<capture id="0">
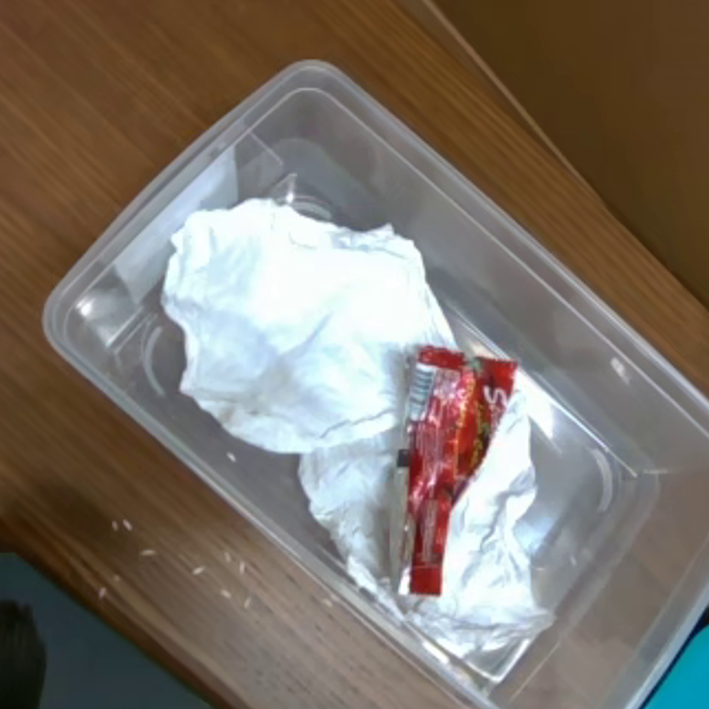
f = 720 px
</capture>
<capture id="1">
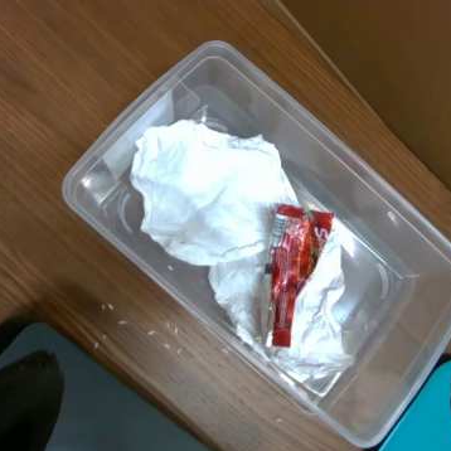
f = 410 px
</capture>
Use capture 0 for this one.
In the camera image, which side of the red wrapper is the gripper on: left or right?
left

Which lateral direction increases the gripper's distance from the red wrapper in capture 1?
left

